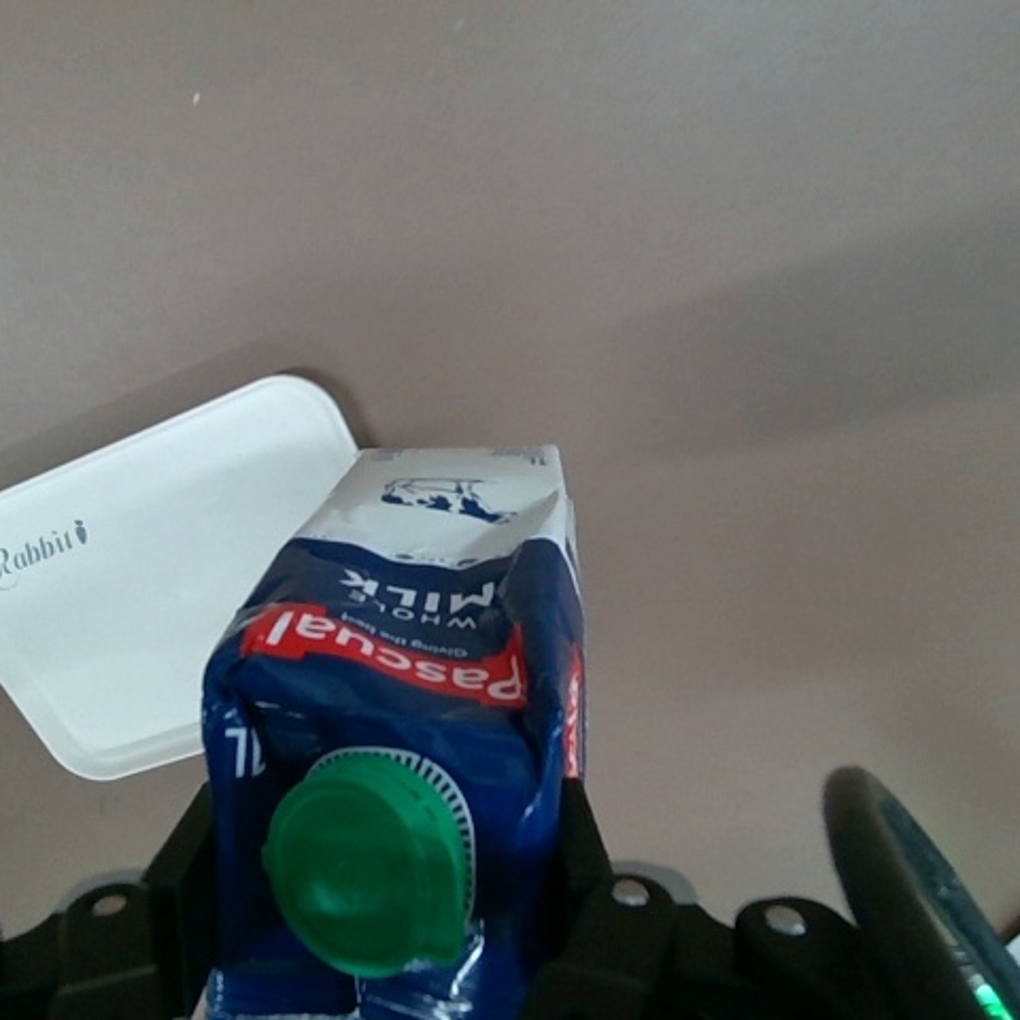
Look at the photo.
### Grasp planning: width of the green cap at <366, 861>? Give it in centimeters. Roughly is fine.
It measures about 3 cm.

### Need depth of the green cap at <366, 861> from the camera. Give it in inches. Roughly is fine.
About 5 in from the camera.

